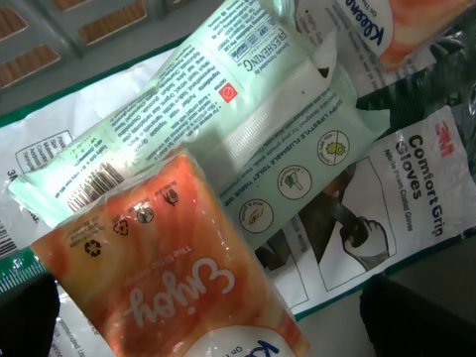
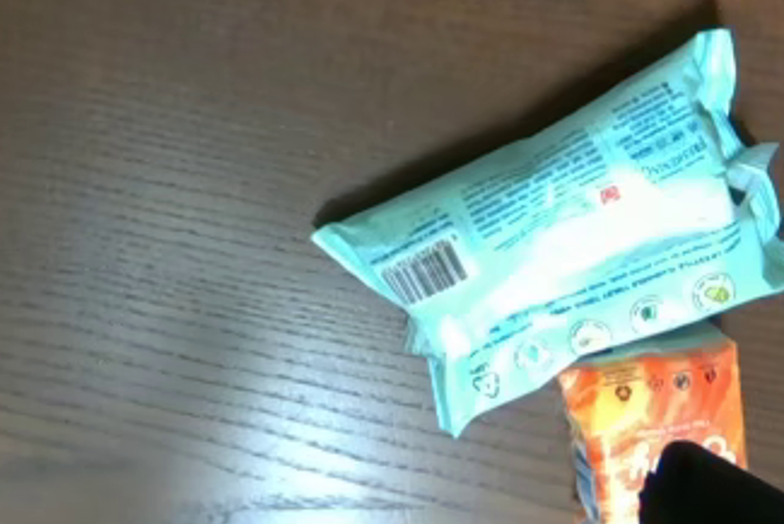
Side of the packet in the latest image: right.
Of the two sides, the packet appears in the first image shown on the left.
